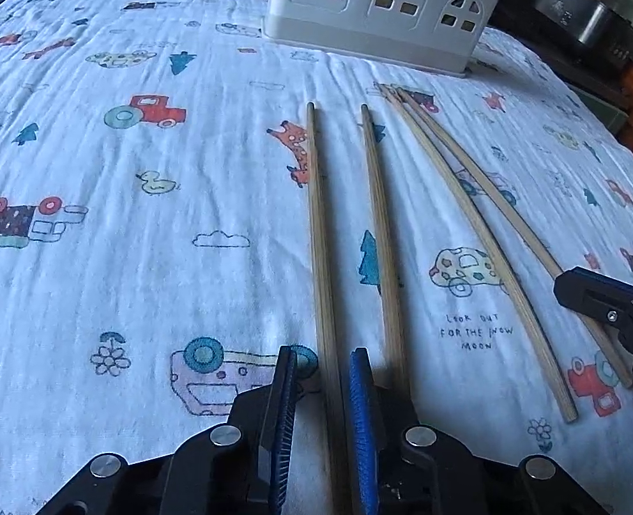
Determine the additional camera distance of point (439, 101) over point (386, 159). Tell me briefly.
Compared with point (386, 159), point (439, 101) is farther from the lens by 62 mm.
Which is nearest the camera out of point (124, 391) and point (140, 80)? Tell me briefly.
Of point (124, 391) and point (140, 80), the one in front from the camera's view is point (124, 391).
Please tell me the depth of point (251, 487) as seen from the camera. Tell me briefly.
Point (251, 487) lies at roughly 67 mm from the camera.
